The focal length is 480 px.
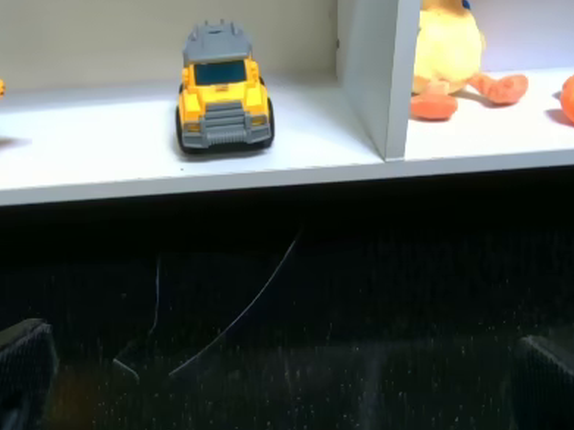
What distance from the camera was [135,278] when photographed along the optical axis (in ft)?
1.183

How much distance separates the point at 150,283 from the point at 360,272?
0.518ft

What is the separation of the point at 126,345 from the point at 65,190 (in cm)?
10.7

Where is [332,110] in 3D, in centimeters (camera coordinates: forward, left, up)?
(37.6, -3.5, 8.2)

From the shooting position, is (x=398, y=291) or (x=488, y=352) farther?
(x=398, y=291)

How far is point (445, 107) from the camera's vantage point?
0.348 m

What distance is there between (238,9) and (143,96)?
0.115 m

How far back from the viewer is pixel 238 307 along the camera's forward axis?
1.088ft

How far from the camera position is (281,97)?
40.1cm

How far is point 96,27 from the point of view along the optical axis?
0.418 m

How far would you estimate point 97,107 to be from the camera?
396mm

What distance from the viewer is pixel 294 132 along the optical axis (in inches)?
13.54

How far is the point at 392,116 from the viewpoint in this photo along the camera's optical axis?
0.956 ft

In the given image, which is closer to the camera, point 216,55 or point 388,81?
point 388,81

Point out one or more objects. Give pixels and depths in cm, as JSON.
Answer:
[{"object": "yellow truck", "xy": [223, 90], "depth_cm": 30.4}]

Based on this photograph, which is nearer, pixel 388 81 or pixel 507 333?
pixel 388 81

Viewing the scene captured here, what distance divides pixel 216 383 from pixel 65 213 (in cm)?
25.5

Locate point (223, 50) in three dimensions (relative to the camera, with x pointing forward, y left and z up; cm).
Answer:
(32.0, 4.3, 11.2)
